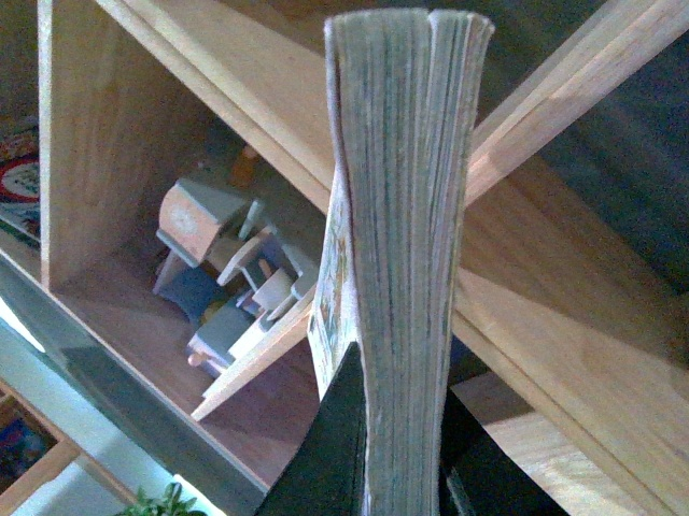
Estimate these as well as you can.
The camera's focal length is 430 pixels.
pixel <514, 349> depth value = 31.6 cm
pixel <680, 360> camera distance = 45.2 cm
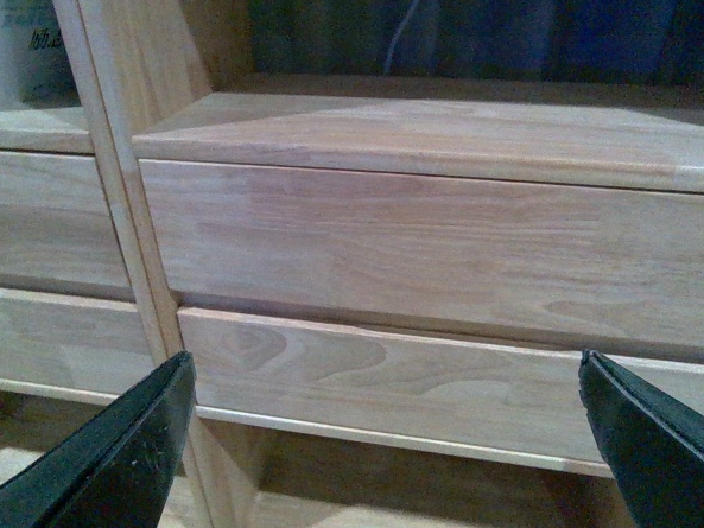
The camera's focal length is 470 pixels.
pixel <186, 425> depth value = 9.7 cm
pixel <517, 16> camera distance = 63.6 cm
